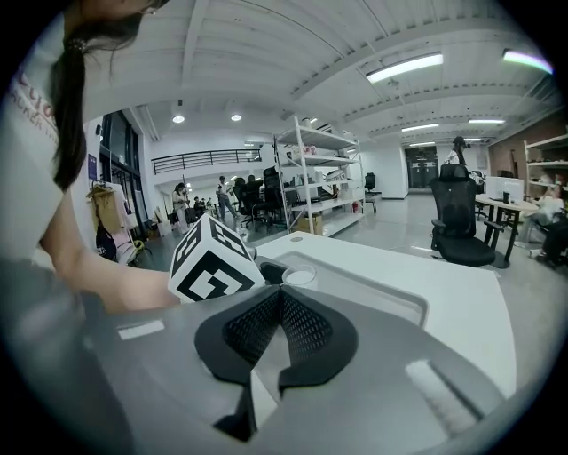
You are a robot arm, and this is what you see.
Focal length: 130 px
Of the spot at pixel [348, 234] and the spot at pixel [308, 152], the one farther from the camera is the spot at pixel [348, 234].
In camera coordinates, the spot at pixel [205, 116] has a depth of 4.08 m.
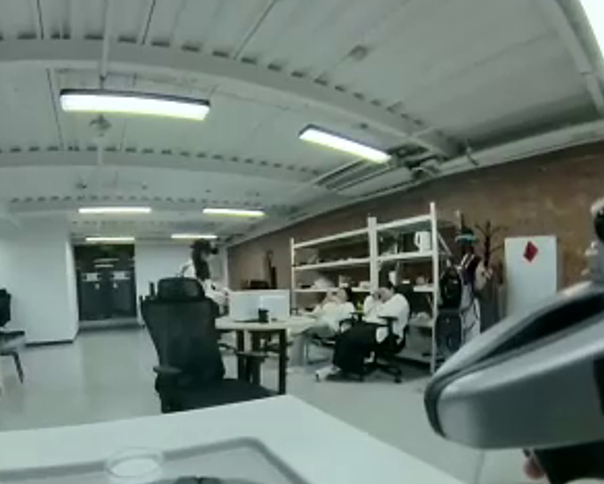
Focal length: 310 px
Of the spot at pixel [92, 183] and the spot at pixel [389, 402], the one farther from the camera is the spot at pixel [92, 183].
In camera coordinates, the spot at pixel [29, 327] has a depth of 3.66 m.
